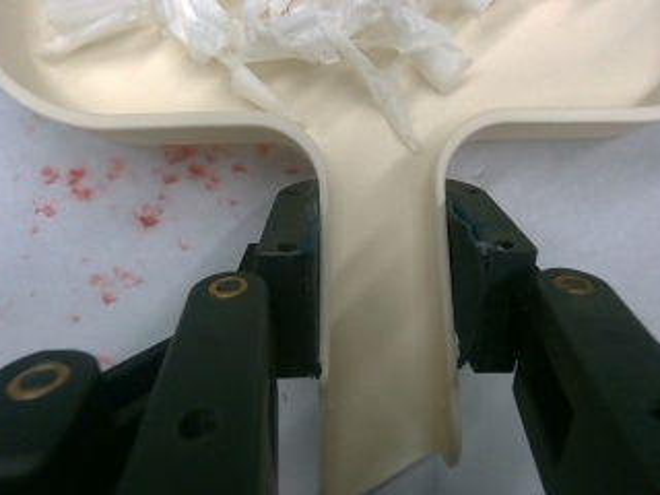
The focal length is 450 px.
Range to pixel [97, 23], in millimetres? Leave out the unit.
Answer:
104
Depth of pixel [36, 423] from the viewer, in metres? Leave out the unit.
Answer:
0.048
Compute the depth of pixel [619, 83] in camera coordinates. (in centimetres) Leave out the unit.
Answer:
9.8
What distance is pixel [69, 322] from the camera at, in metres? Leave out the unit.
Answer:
0.113
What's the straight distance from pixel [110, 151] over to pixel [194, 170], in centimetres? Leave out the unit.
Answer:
2.2
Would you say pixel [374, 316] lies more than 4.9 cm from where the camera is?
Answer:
yep
